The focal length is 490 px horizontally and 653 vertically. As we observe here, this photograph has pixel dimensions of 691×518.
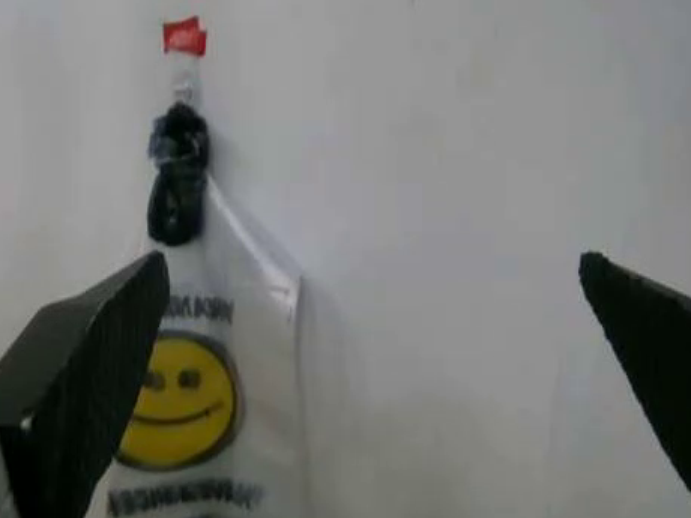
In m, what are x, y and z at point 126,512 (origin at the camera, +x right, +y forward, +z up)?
(-0.233, 0.504, -0.203)

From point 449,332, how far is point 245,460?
0.253m

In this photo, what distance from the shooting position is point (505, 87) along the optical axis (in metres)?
0.441

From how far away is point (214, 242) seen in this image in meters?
0.534

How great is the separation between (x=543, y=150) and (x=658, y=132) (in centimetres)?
8.7

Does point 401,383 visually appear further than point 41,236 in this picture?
No

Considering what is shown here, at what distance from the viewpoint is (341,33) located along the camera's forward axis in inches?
19.02

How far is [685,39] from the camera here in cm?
39.5

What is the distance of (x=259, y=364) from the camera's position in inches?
20.55

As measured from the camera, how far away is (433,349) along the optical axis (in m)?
0.486

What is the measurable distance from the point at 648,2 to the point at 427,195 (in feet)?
0.692

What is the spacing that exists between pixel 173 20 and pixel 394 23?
0.846ft

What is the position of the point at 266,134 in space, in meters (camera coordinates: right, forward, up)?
(-0.086, 0.521, 0.101)

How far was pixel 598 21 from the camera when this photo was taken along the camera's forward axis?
16.25 inches

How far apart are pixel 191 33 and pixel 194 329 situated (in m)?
0.249

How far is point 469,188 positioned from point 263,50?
9.42 inches

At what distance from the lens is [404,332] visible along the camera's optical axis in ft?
1.618

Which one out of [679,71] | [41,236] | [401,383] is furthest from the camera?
[41,236]

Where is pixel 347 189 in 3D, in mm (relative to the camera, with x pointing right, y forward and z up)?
(1, 498, 53)

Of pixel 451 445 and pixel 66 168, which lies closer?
pixel 451 445

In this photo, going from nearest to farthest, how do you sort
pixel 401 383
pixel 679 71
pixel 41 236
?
pixel 679 71, pixel 401 383, pixel 41 236

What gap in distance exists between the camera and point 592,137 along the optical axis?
42.3 cm

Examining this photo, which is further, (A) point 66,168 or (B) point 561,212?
(A) point 66,168
